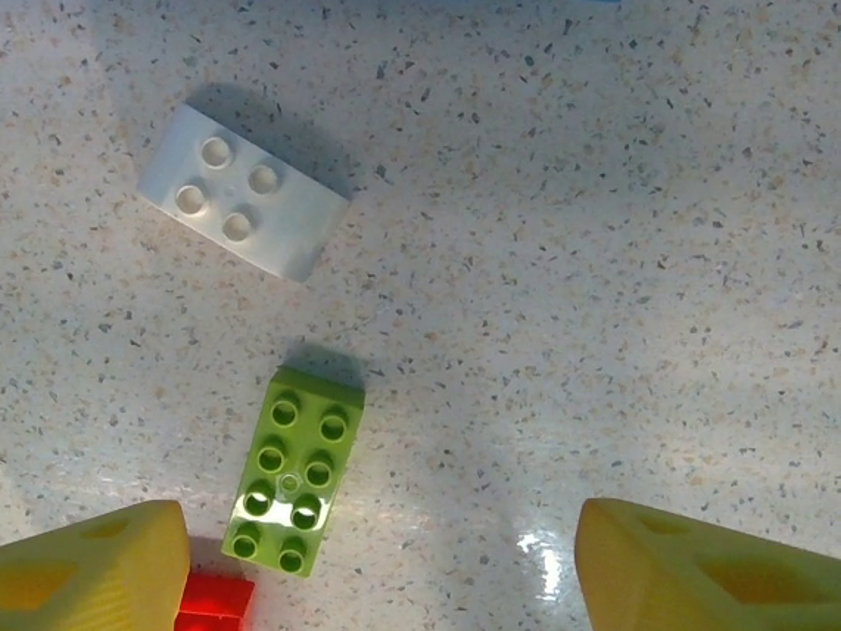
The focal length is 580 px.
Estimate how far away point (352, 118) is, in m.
0.19
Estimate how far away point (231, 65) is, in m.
0.19
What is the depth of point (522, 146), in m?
0.19
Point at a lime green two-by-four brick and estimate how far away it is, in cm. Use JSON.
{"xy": [293, 468], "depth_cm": 18.7}
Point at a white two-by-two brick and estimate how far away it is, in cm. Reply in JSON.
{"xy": [246, 211], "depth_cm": 17.4}
